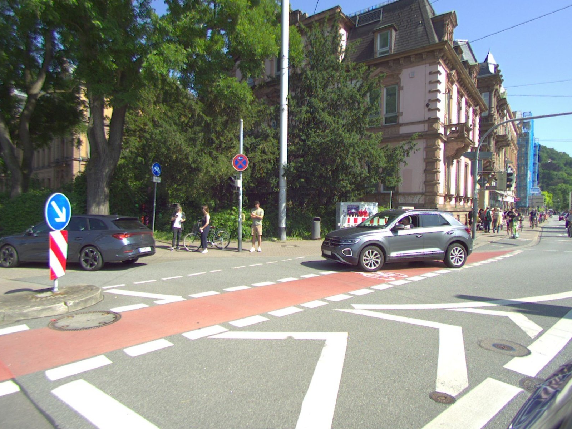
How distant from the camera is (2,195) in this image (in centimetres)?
1845

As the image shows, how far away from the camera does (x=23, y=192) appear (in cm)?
1842

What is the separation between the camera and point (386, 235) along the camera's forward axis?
9152 millimetres

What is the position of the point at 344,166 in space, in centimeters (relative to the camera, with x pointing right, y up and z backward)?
(258, 205, -1599)

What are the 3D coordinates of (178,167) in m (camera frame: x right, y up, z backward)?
(-5.02, 2.12, -16.22)

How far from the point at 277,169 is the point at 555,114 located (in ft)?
42.4

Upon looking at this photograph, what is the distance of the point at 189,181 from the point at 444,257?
37.1ft

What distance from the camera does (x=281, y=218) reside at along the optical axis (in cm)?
1608

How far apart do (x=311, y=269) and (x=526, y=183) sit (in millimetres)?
77742

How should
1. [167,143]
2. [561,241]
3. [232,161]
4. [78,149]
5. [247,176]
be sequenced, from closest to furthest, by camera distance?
1. [232,161]
2. [167,143]
3. [247,176]
4. [561,241]
5. [78,149]

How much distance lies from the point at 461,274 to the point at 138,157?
93.0ft

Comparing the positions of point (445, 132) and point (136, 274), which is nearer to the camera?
point (136, 274)

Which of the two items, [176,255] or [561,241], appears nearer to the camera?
[176,255]

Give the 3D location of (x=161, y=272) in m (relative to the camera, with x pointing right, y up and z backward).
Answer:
(-3.15, -1.43, -8.83)

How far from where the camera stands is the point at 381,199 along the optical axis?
71.6ft

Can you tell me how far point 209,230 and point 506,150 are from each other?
50214mm

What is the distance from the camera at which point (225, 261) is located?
11013 mm

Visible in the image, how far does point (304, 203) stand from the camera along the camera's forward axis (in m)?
18.5

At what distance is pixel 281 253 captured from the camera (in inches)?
515

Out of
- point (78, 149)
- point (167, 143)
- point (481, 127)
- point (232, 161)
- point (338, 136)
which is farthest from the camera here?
point (481, 127)

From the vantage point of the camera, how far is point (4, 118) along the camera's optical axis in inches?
814

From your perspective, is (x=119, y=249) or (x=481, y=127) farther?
(x=481, y=127)

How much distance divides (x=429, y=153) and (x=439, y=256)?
39.6 feet
